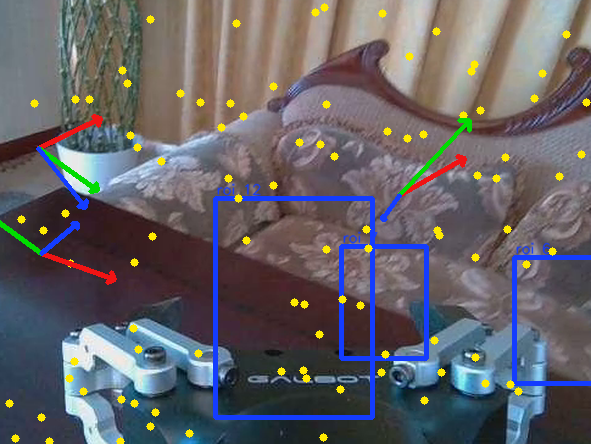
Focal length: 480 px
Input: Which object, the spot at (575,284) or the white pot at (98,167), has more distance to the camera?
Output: the white pot at (98,167)
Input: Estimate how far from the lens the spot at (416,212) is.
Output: 1.35 m
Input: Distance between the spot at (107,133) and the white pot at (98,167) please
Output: 0.16 m
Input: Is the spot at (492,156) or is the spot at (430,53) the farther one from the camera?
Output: the spot at (430,53)
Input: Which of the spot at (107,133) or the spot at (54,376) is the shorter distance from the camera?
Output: the spot at (54,376)
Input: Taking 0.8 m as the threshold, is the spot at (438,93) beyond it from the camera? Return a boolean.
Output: true
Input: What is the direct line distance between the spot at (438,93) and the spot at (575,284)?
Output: 1.07 m
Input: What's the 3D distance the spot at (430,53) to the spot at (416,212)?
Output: 0.92 m
